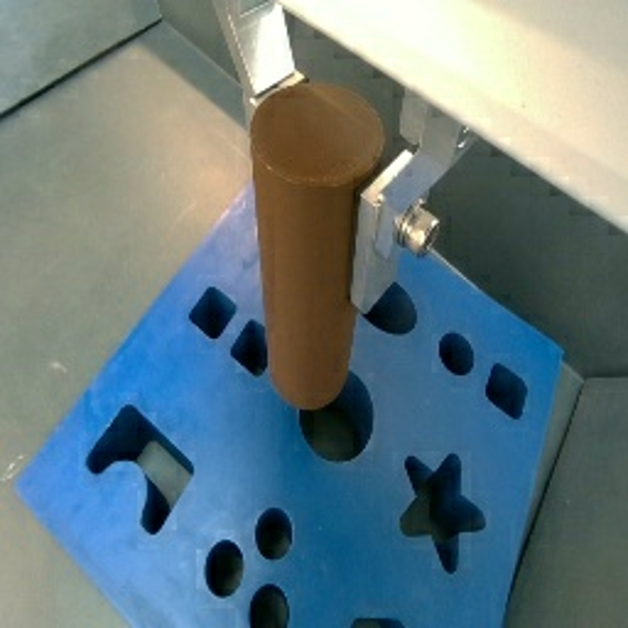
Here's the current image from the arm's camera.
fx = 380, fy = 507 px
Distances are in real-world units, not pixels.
Between pixel (440, 118) and pixel (175, 543), the distance is 7.1in.
In this photo, of pixel (396, 153) and pixel (104, 72), the one closer to the camera is pixel (396, 153).
From where the picture was taken, pixel (440, 118) is about 3.8in away.
As for pixel (437, 212) and pixel (175, 543), the farther away is pixel (437, 212).
The camera is separated from pixel (327, 244) by 4.6in.
The distance from the camera to pixel (187, 523) is 7.5in.
